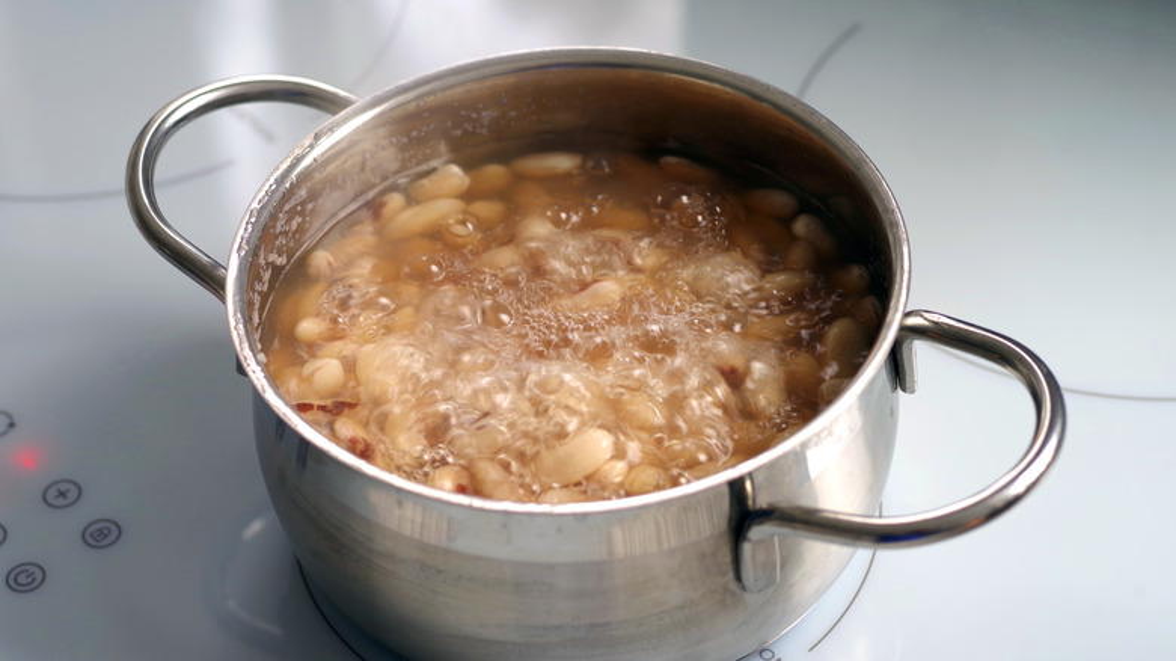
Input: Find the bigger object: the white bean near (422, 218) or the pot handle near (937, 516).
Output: pot handle
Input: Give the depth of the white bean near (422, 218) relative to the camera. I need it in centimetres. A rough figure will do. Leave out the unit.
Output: 48
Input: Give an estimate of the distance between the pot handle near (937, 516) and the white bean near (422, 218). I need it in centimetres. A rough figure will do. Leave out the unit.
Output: 17
